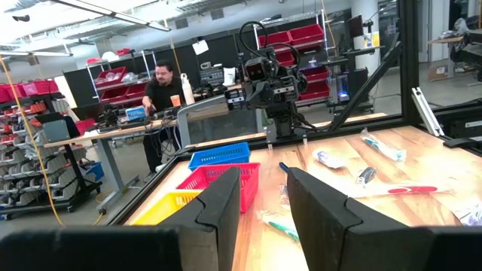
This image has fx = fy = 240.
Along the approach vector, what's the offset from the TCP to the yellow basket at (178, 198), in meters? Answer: 0.301 m.
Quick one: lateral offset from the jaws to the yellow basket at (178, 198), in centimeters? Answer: 13.5 cm left.
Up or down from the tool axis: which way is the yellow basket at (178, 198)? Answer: Down.
